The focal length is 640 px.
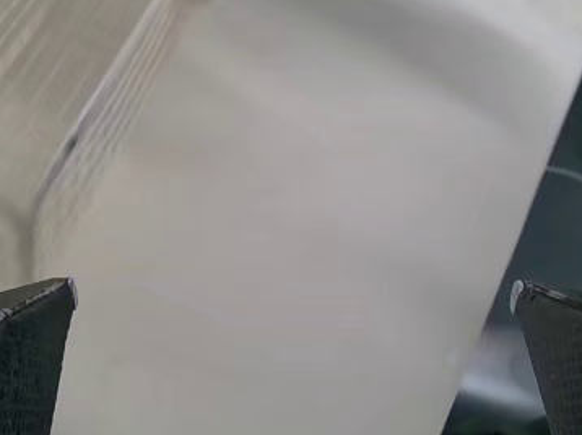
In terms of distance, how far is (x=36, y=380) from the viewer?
0.258 ft

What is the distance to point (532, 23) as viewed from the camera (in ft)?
1.607

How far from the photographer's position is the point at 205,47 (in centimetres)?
36.9

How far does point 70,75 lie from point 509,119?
27.2 cm

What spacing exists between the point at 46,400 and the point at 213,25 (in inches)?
12.96

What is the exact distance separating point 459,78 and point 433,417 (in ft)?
0.753

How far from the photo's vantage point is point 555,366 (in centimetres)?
9.3

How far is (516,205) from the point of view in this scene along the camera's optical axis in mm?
389

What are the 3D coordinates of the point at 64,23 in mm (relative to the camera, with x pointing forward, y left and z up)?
(344, 124, 106)

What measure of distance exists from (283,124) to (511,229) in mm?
144

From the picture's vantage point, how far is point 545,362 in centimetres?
9.6

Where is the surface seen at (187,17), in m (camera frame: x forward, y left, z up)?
(0.377, 0.061, 0.117)

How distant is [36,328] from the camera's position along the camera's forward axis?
0.260ft

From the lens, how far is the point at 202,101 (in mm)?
348

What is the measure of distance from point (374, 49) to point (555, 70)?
0.467 feet

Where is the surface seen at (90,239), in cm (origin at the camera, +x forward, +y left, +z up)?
(28.4, 9.1, -1.0)

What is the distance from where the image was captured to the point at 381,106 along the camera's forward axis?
39.2 cm

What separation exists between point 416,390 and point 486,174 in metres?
0.152
